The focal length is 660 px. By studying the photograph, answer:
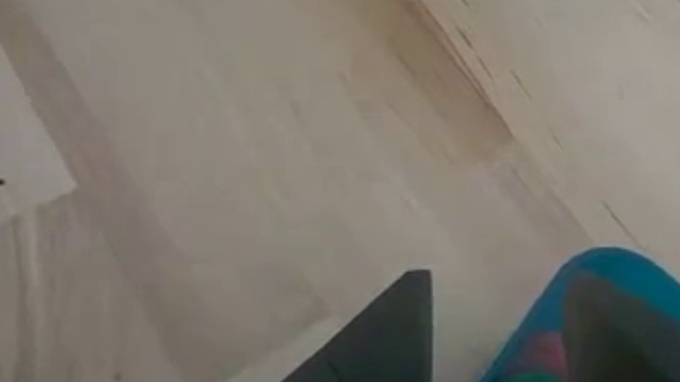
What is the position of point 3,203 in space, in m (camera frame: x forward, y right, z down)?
(0.226, -0.104, 0.004)

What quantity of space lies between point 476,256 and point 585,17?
120mm

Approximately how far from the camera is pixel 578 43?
264mm

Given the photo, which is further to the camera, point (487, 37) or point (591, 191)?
point (487, 37)

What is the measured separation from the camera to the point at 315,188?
0.764 ft

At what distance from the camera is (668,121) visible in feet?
0.827

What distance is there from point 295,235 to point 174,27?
92 mm

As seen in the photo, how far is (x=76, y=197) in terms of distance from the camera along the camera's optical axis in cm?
22.8

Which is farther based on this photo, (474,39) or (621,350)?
(474,39)

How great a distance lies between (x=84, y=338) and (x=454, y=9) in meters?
0.178

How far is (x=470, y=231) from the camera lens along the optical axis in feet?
0.754

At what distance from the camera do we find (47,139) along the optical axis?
23.5 cm

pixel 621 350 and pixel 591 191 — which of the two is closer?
pixel 621 350

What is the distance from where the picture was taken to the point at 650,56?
264mm

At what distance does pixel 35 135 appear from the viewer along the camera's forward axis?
23.5 cm

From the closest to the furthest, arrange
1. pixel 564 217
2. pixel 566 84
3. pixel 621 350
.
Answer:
pixel 621 350
pixel 564 217
pixel 566 84

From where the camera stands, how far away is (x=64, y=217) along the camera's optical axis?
22.5cm

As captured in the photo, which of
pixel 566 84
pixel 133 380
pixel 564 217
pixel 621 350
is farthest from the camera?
pixel 566 84

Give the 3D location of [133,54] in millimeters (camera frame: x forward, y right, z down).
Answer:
(249, -72, -49)

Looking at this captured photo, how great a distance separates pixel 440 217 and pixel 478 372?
54 mm

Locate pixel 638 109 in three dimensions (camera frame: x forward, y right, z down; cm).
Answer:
(25.3, 12.1, -3.3)

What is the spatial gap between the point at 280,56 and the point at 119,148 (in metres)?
0.065

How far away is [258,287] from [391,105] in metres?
0.082
